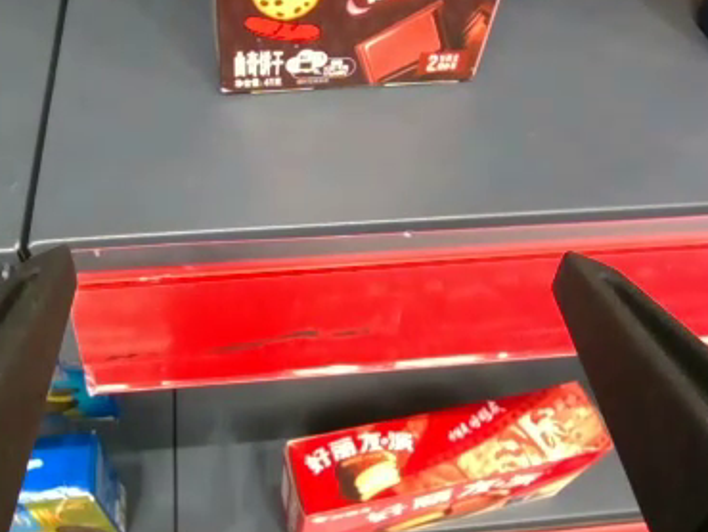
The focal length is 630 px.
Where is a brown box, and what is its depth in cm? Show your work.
Location: (343, 14)
Edges: (217, 19), (492, 19)
Size in the image = 492 - 217 = 275 px
Actual size: about 8.8 cm
Distance = focal length * actual size / size in the image = 630 * 8.8 / 275 = 20.2 cm
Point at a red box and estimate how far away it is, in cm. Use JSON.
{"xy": [385, 477], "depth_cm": 44.1}
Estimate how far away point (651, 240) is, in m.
0.19
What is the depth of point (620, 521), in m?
0.53
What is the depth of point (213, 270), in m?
0.17
